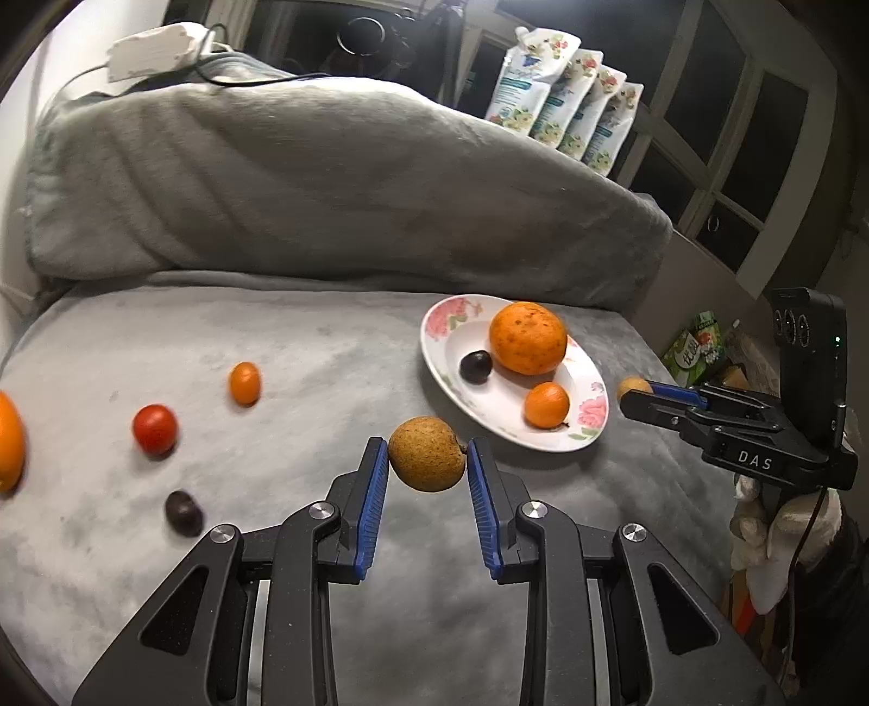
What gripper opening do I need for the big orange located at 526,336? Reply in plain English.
That'd be about 6.8 cm.
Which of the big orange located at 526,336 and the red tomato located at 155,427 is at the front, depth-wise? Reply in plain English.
Should be the red tomato.
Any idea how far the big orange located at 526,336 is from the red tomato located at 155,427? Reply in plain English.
Looks like 27.4 cm.
